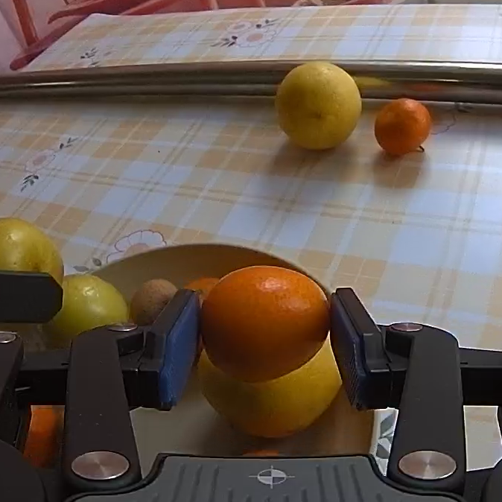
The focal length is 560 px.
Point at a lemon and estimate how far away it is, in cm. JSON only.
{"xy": [317, 100], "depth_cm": 33.4}
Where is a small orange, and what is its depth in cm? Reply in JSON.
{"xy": [263, 322], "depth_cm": 12.8}
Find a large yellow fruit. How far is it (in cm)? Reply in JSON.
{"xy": [7, 241], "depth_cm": 20.0}
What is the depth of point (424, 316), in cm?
25.0
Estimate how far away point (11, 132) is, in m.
0.518
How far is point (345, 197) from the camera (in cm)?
32.7
